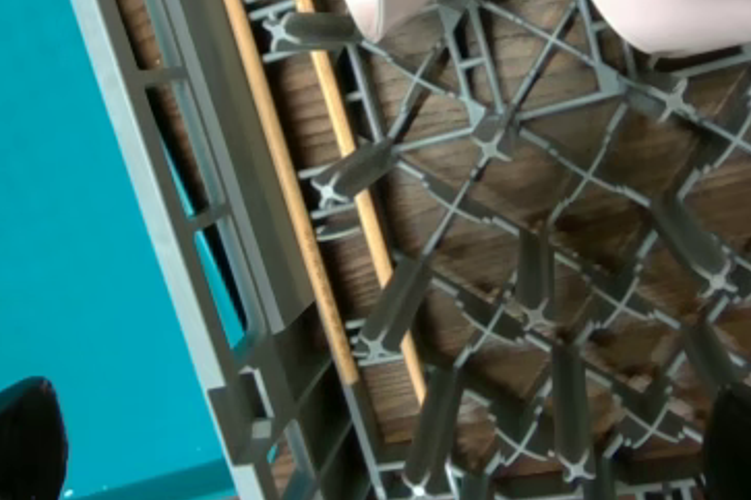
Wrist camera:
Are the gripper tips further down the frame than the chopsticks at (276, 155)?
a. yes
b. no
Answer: a
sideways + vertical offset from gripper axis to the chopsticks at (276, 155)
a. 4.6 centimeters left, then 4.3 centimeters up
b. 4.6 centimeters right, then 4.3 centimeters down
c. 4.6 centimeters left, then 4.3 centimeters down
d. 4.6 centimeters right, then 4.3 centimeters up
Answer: c
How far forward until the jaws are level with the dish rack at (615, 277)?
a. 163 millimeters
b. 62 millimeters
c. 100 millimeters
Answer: a
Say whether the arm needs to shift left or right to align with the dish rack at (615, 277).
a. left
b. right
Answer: b
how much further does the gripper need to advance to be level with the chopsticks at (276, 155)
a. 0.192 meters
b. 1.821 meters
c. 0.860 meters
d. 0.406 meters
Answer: a
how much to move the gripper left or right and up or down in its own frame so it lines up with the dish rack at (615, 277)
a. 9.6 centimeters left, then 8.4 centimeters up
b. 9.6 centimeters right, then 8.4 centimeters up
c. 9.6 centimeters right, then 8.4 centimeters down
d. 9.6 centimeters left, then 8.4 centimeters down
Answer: c
